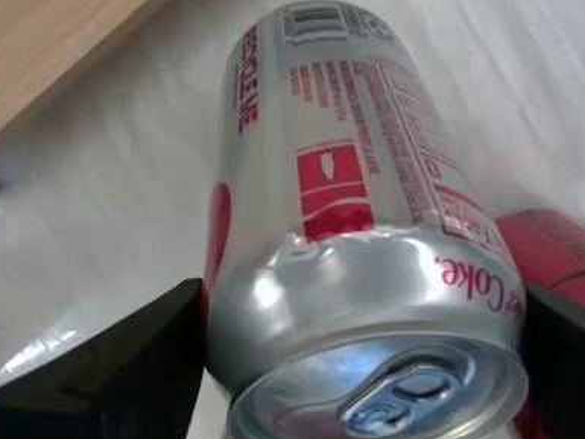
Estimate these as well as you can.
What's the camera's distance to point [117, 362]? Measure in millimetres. The depth is 68 mm.
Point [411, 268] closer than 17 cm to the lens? Yes
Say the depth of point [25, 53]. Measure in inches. 5.6 in, roughly.
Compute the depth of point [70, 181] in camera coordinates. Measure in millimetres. I'd estimate 204 mm.
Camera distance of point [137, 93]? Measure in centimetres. It's about 19.3 cm away.
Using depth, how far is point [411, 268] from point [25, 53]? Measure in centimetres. About 12.6 cm.
